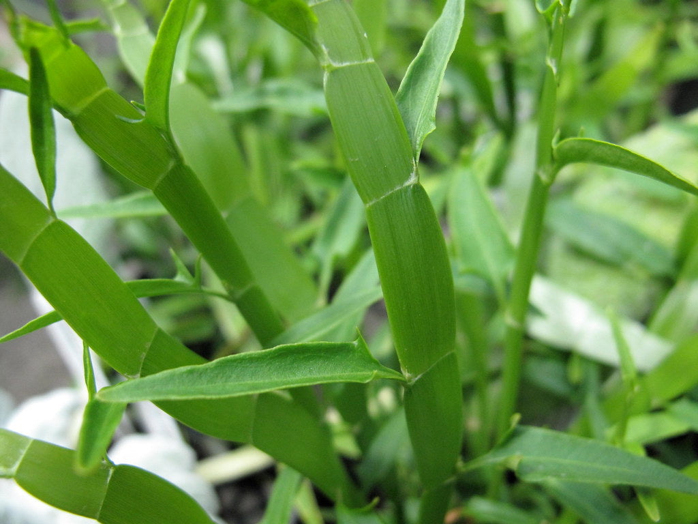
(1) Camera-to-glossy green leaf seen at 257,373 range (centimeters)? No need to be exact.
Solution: Approx. 12 centimetres.
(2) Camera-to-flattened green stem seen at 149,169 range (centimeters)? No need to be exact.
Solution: Approx. 12 centimetres.
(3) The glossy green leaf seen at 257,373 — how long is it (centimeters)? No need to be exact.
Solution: Approx. 5 centimetres.
